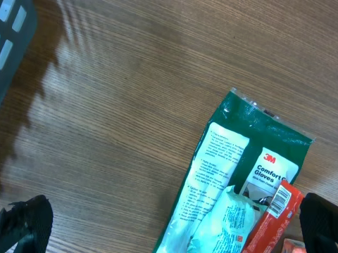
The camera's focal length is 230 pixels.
Checking: how far is pixel (x=246, y=230) from my camera right now?
1: 503 millimetres
2: 233 millimetres
=> 2: 233 millimetres
How far is the red bar @ (x=273, y=211) to pixel (x=17, y=153)?
1: 130 millimetres
2: 28 millimetres
3: 61 millimetres
4: 280 millimetres
=> 4: 280 millimetres
camera distance: the red bar @ (x=273, y=211) less than pixel (x=280, y=26)?
1: Yes
2: No
=> 1: Yes
How far away does pixel (x=161, y=22) sit from the point where this was shot?
1: 271 millimetres
2: 131 millimetres
3: 563 millimetres
4: 63 millimetres
=> 1: 271 millimetres
What's the distance to pixel (x=128, y=135) from the camera position?
1: 137 millimetres
2: 267 millimetres
=> 2: 267 millimetres
